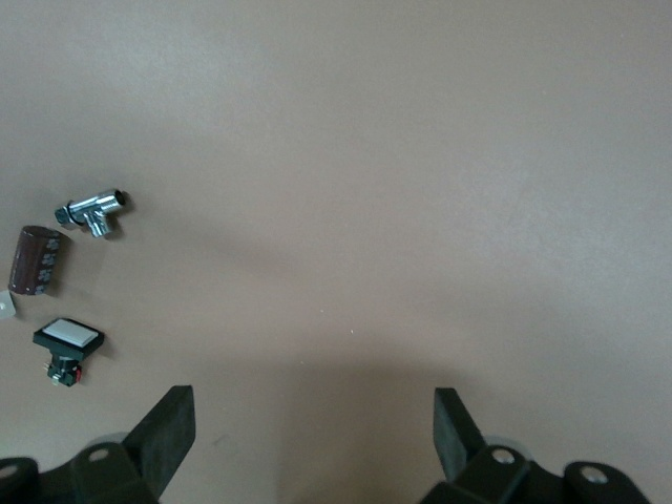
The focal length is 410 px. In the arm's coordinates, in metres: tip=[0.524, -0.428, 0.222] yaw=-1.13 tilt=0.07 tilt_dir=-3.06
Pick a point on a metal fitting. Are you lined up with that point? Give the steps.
Metal fitting: pixel (91, 210)
Spot straight below the gripper: (334, 285)
Gap right in the image ≈ -0.217 m
Gap up in the image ≈ 0.076 m
Image right, in the arm's axes = (cos(yaw), sin(yaw)) = (cos(-1.13), sin(-1.13)) = (0.427, -0.904)
Image up, in the arm's axes = (-sin(yaw), cos(yaw)) = (0.904, 0.427)
Move = gap right × image right + gap up × image up = -0.217 × (0.427, -0.904) + 0.076 × (0.904, 0.427) = (-0.024, 0.229) m
Goal = tip + move = (0.524, -0.428) + (-0.024, 0.229) = (0.500, -0.199) m
Length of the move = √((-0.024)² + 0.229²) = 0.230 m
Lined up (within 0.02 m)? 0.230 ≥ 0.02, so no
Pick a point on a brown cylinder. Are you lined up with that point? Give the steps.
Brown cylinder: pixel (38, 246)
Spot straight below the gripper: (334, 285)
Gap right in the image ≈ -0.269 m
Gap up in the image ≈ 0.045 m
Image right, in the arm's axes = (cos(yaw), sin(yaw)) = (cos(-1.13), sin(-1.13)) = (0.427, -0.904)
Image up, in the arm's axes = (-sin(yaw), cos(yaw)) = (0.904, 0.427)
Move = gap right × image right + gap up × image up = -0.269 × (0.427, -0.904) + 0.045 × (0.904, 0.427) = (-0.074, 0.262) m
Goal = tip + move = (0.524, -0.428) + (-0.074, 0.262) = (0.450, -0.166) m
Length of the move = √((-0.074)² + 0.262²) = 0.272 m
Lined up (within 0.02 m)? 0.272 ≥ 0.02, so no
